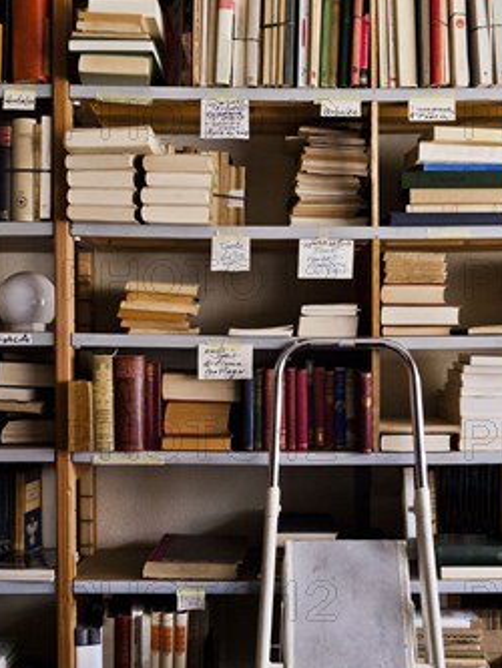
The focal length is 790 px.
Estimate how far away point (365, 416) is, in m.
2.090
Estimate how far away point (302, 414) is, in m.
2.109
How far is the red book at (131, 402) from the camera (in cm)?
209.4
